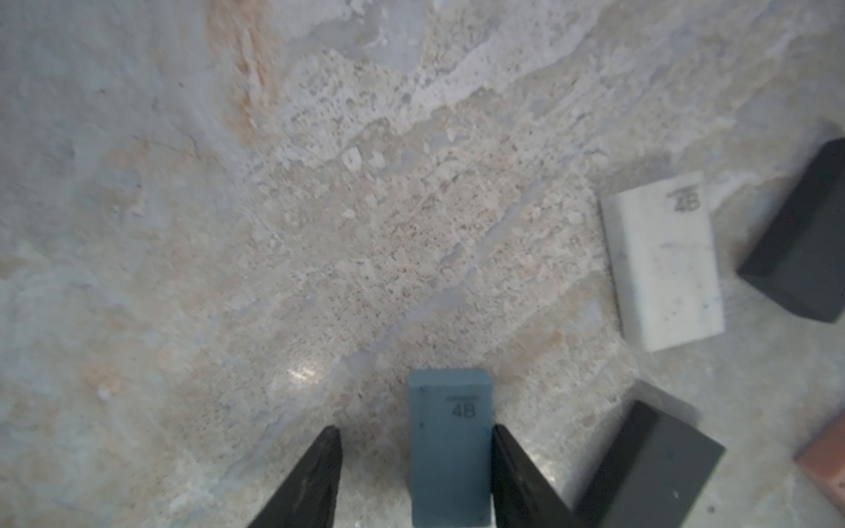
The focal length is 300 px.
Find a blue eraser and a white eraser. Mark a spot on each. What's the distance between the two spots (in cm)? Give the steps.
Blue eraser: pixel (450, 394), depth ~ 8.6 cm
White eraser: pixel (658, 232), depth ~ 8.2 cm
Offset in the image plane ~ 7.2 cm
Depth offset = 8.6 - 8.2 = 0.4 cm
Distance = sqrt(offset in the image plane**2 + depth offset**2) = sqrt(7.2**2 + 0.4**2) = 7.2 cm
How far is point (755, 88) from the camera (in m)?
0.087
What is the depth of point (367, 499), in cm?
9.9
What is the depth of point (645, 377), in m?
0.096
